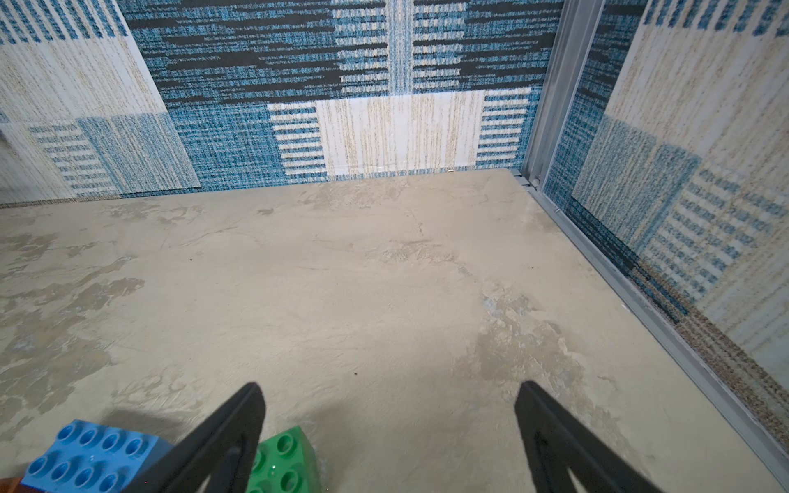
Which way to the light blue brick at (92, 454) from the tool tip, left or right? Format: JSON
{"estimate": "left"}
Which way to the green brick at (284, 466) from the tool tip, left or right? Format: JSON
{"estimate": "left"}
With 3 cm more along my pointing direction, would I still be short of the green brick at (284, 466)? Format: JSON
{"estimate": false}
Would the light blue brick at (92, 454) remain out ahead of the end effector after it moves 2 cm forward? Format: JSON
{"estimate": true}
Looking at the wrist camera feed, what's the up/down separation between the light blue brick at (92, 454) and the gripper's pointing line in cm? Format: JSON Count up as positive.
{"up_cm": -8.9}
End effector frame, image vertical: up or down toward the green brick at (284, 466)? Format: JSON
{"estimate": "down"}
